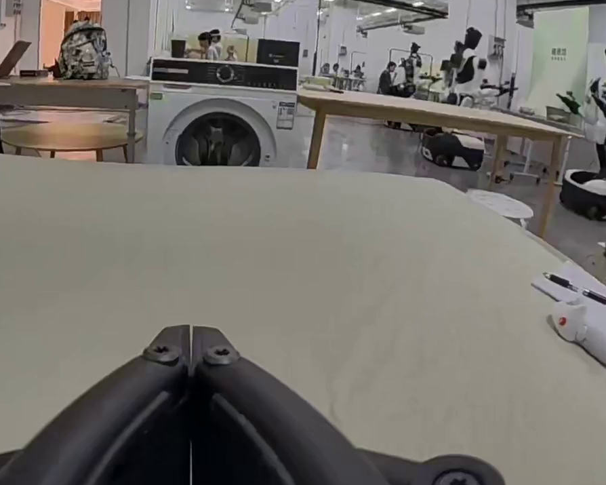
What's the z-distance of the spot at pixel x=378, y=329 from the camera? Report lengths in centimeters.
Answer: 47.0 centimeters, roughly.
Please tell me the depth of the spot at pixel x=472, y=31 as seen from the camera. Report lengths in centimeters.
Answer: It's roughly 371.0 centimeters from the lens.
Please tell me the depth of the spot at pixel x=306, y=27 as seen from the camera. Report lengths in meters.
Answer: Depth: 7.160 meters.
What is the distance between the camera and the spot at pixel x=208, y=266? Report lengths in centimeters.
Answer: Estimated at 53.2 centimeters.
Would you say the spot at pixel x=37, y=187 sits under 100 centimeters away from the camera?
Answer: yes
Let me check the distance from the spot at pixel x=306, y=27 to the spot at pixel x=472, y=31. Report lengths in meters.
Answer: 4.456 meters or so.
